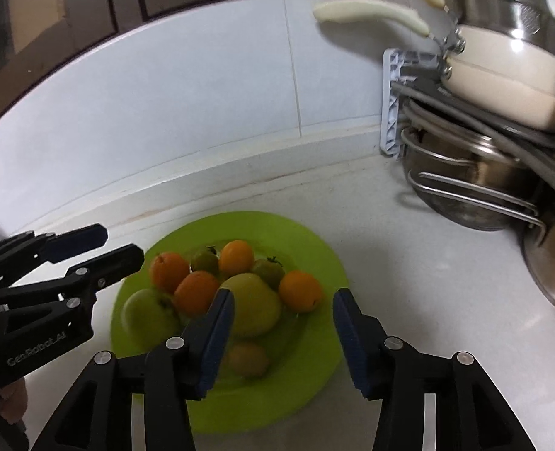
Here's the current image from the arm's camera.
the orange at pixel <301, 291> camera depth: 18.1 centimetres
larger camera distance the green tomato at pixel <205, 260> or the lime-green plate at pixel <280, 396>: the green tomato
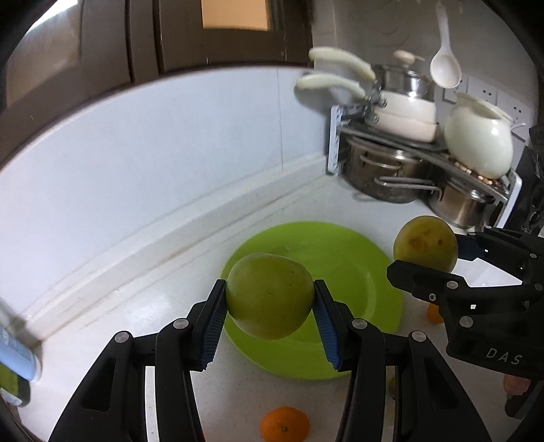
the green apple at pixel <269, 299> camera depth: 9.0 centimetres
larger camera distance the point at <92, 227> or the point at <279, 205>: the point at <279, 205>
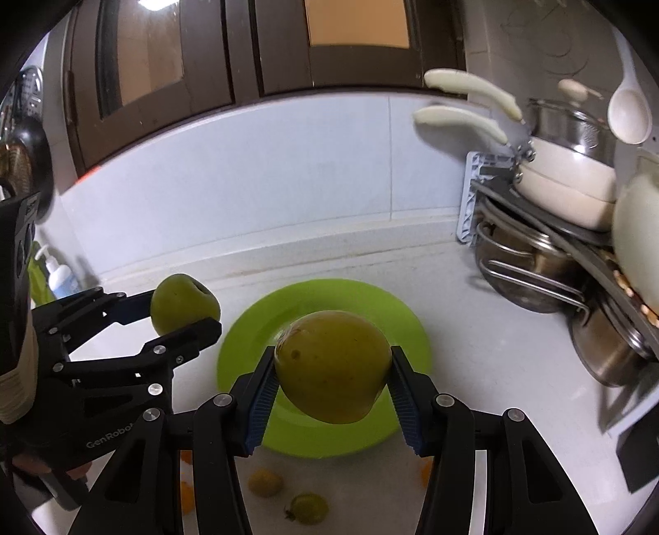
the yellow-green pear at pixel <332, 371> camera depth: 8.2 centimetres
